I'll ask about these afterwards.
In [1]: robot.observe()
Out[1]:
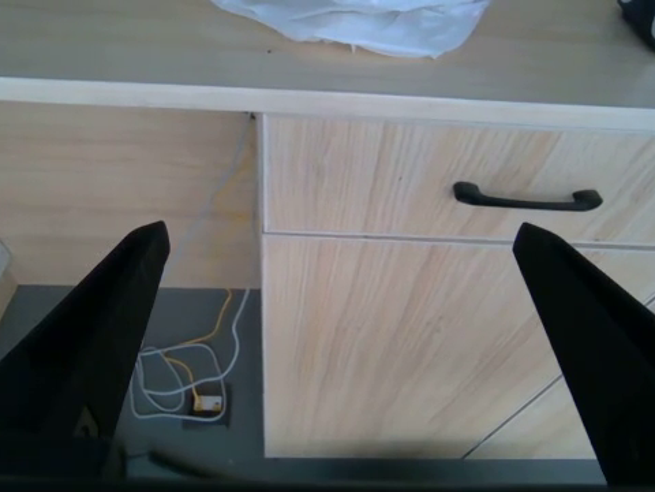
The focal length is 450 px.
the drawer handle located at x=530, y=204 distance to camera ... 0.37 metres
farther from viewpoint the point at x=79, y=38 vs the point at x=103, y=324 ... The point at x=79, y=38
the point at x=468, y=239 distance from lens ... 0.42 metres
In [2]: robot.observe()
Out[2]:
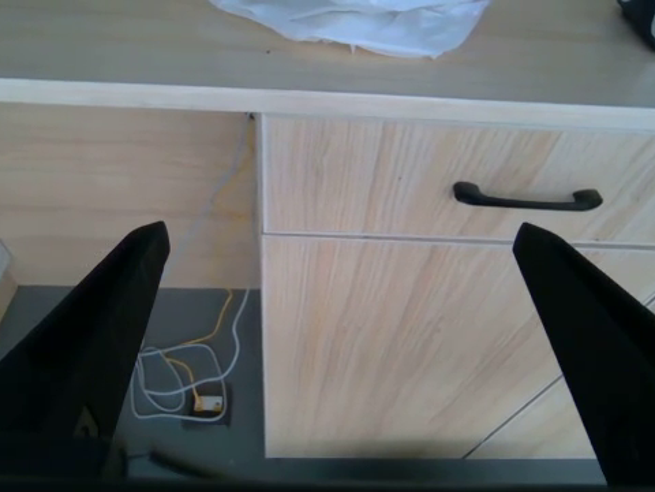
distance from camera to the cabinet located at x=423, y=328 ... 0.55 metres
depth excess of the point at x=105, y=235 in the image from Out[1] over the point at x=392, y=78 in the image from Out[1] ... 0.75 metres
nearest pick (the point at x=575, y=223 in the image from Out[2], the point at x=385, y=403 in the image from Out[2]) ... The point at x=575, y=223 in the image from Out[2]
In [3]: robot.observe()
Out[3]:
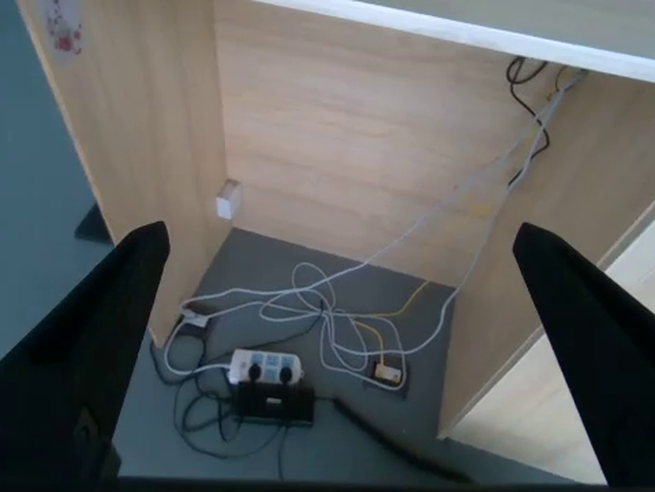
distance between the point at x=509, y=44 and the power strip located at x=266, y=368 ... 0.90 metres
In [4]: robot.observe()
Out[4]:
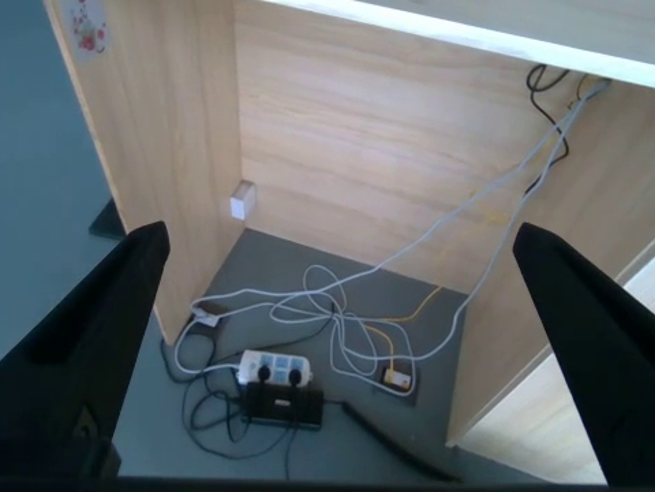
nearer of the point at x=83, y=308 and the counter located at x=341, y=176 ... The point at x=83, y=308
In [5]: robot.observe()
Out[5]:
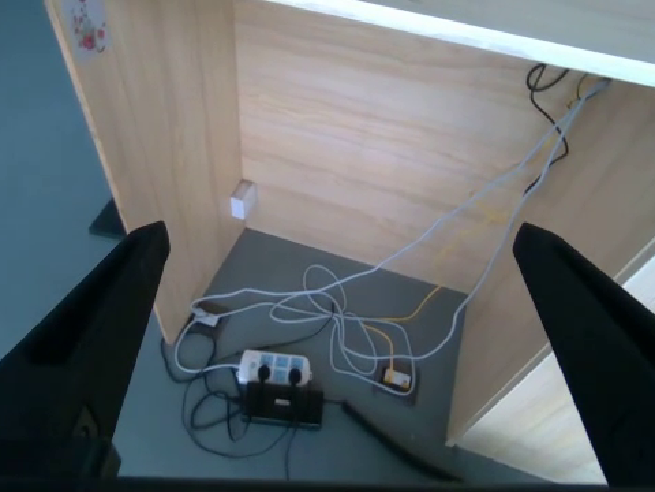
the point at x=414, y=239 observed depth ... 1.23 metres
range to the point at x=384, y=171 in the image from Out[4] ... 1.11 metres
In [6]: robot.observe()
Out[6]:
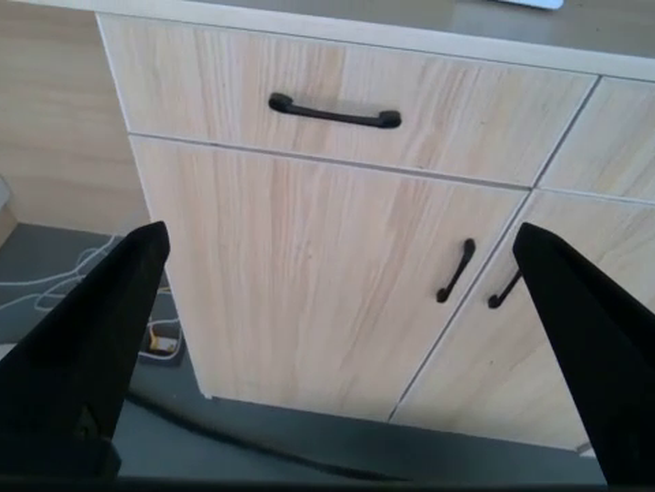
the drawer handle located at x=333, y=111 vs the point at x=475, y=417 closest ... The drawer handle located at x=333, y=111
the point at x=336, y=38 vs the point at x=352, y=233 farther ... The point at x=352, y=233
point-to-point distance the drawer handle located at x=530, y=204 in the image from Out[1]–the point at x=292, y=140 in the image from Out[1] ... 0.20 metres
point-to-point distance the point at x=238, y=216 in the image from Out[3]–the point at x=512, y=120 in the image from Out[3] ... 0.78 metres
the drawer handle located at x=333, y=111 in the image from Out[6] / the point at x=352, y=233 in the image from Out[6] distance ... 0.17 metres
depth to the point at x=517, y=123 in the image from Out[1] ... 0.33 metres
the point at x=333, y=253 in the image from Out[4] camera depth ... 1.36 metres
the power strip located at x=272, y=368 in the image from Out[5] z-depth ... 1.10 metres
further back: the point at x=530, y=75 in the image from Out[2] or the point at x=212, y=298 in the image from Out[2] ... The point at x=212, y=298 in the image from Out[2]
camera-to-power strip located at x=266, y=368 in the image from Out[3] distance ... 1.10 metres
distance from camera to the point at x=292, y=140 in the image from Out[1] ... 0.33 metres
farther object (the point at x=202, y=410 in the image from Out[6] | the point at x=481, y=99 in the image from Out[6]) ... The point at x=202, y=410 in the image from Out[6]
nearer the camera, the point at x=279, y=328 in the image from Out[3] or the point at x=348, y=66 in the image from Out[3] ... The point at x=348, y=66 in the image from Out[3]
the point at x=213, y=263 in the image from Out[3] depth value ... 1.30 metres
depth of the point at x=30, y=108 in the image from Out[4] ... 1.63 metres
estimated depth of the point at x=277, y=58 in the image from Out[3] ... 0.96 metres
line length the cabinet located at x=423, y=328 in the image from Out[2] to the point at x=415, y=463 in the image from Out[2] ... 0.59 metres
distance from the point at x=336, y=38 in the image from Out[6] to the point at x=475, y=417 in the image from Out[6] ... 0.83 metres
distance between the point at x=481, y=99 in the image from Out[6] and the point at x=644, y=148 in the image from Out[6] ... 0.16 metres
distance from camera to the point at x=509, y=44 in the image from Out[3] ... 0.40 metres
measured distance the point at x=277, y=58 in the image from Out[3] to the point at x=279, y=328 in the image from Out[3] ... 0.66 metres
